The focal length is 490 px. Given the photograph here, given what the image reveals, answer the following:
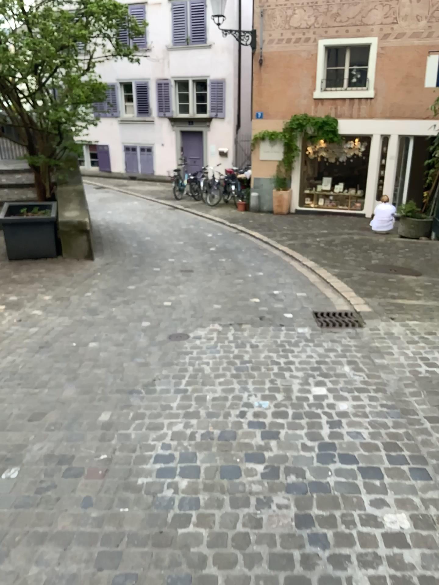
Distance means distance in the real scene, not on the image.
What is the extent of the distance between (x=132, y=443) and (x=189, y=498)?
0.52 meters

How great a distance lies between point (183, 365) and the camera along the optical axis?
11.4 feet

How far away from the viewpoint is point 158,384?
10.5 ft

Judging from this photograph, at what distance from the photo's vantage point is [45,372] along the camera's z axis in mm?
3371

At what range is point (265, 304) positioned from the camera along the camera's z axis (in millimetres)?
4922

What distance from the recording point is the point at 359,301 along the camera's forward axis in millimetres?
4855

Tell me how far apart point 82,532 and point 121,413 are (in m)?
0.91

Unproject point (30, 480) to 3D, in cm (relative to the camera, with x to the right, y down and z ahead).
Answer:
(-87, 90, 227)

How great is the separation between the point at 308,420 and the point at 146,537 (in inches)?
44.9

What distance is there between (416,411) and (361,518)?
39.3 inches

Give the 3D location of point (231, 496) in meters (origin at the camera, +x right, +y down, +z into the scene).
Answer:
(0.05, 0.92, 2.14)

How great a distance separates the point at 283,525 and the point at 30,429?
149 centimetres

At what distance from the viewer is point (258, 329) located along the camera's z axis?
4.18 m

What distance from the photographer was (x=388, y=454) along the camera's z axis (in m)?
2.40

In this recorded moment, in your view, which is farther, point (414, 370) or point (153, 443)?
point (414, 370)

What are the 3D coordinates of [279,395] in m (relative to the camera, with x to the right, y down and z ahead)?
(0.37, 0.67, 3.01)

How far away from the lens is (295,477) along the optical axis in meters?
2.25

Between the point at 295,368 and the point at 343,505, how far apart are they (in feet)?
4.51

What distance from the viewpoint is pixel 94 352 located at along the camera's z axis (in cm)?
372
